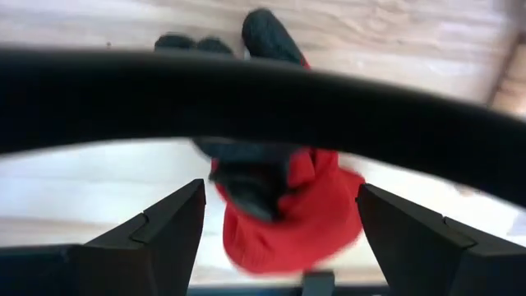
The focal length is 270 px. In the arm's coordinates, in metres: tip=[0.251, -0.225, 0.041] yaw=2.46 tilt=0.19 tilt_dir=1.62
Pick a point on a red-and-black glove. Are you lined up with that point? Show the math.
Red-and-black glove: pixel (283, 201)
Going straight down, the gripper lands at: (287, 192)
Offset right in the picture ~ -0.003 m
Offset up in the picture ~ -0.005 m
Picture right, in the arm's axes = (cos(yaw), sin(yaw)) = (cos(2.46), sin(2.46)) = (-0.777, 0.630)
Picture up, in the arm's axes = (-sin(yaw), cos(yaw)) = (-0.630, -0.777)
Move = offset right * picture right + offset up * picture up = -0.003 * (-0.777, 0.630) + (-0.005) * (-0.630, -0.777) = (0.005, 0.002) m
Target = tip + move = (0.251, -0.225) + (0.005, 0.002) = (0.256, -0.223) m
Length of the move = sqrt(0.005**2 + 0.002**2) = 0.005 m
Lined up (within 0.02 m)? 0.005 < 0.02, so yes
